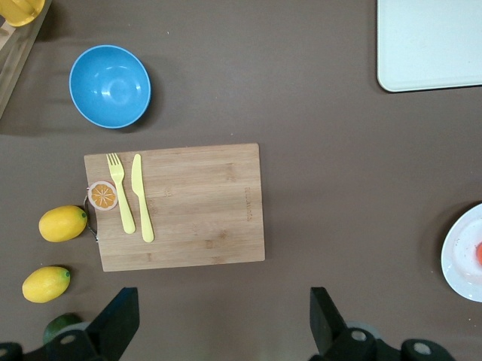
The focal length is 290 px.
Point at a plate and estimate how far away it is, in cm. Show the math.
Location: (461, 265)
Opposite edges: (461, 216), (461, 295)
Size in the image = 295 - 216 = 79 px
Real size ≈ 16.8 cm
Distance = focal length · real size / size in the image = 290 · 16.8 / 79 = 61.7 cm
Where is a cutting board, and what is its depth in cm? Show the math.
Location: (203, 189)
Opposite edges: (95, 212), (261, 202)
Size in the image = √((261 - 95)² + (212 - 202)²) = 166 px
Real size ≈ 32.3 cm
Distance = focal length · real size / size in the image = 290 · 32.3 / 166 = 56.4 cm
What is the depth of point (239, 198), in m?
0.566
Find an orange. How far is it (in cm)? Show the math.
Location: (102, 193)
Opposite edges: (88, 195), (117, 195)
Size in the image = 117 - 88 = 29 px
Real size ≈ 5.5 cm
Distance = focal length · real size / size in the image = 290 · 5.5 / 29 = 55.0 cm
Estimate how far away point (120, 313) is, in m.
0.128
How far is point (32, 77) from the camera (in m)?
0.529
